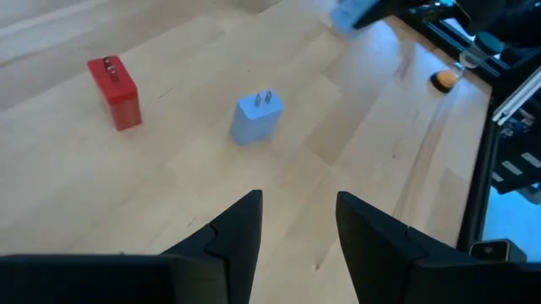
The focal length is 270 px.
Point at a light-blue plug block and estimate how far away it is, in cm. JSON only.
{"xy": [259, 108], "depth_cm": 28.1}
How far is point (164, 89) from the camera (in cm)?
32.0
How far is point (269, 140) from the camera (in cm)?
33.3
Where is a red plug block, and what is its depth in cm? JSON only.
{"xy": [115, 84], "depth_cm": 24.3}
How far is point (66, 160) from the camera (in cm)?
25.2
